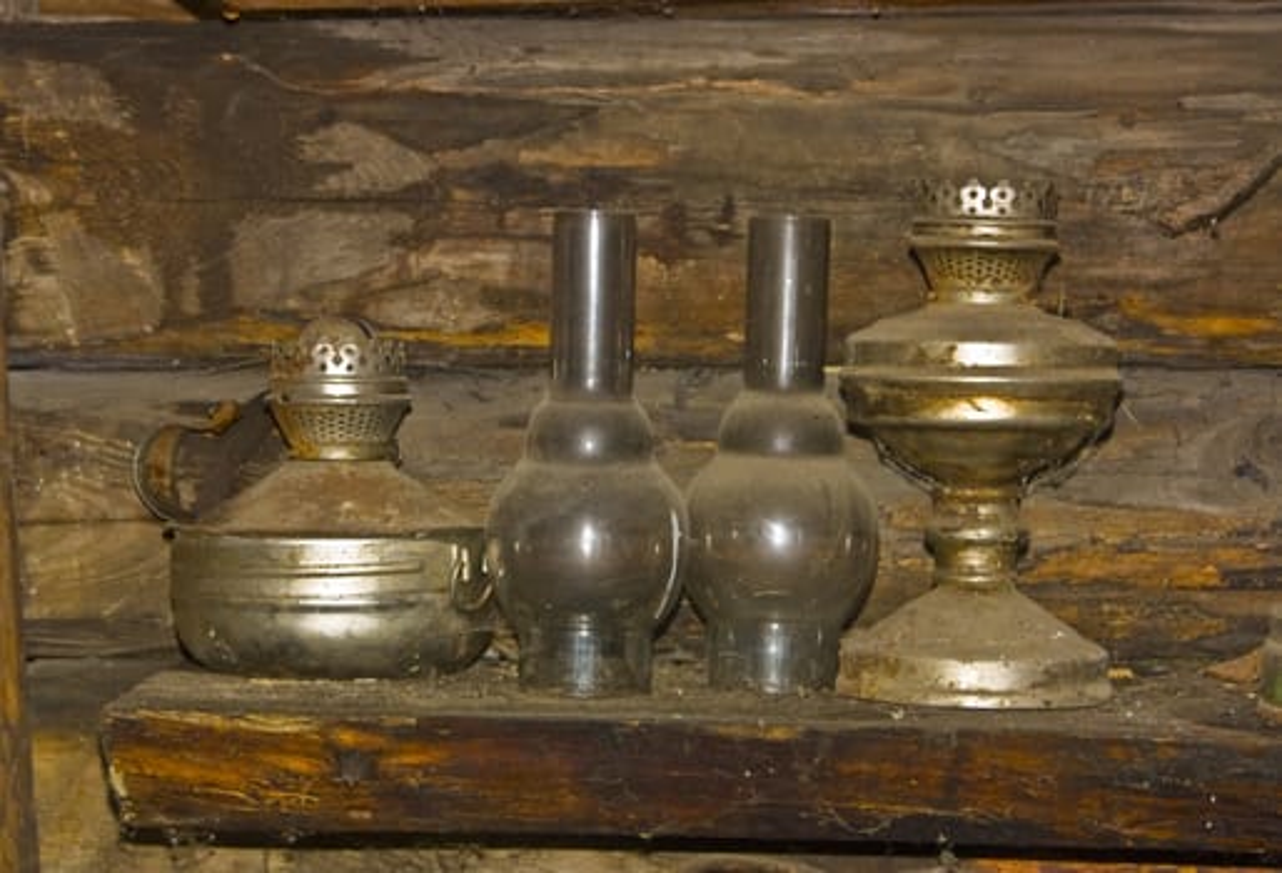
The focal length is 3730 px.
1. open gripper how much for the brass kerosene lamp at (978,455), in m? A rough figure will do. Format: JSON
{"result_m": 0.10}
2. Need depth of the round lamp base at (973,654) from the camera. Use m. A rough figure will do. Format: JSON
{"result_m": 1.63}
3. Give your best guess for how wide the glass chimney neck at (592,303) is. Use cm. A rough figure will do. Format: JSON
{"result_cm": 4}
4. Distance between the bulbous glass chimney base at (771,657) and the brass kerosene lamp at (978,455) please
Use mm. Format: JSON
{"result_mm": 128}
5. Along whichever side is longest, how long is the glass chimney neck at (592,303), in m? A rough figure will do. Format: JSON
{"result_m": 0.08}
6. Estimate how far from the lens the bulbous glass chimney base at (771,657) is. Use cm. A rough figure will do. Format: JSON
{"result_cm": 165}
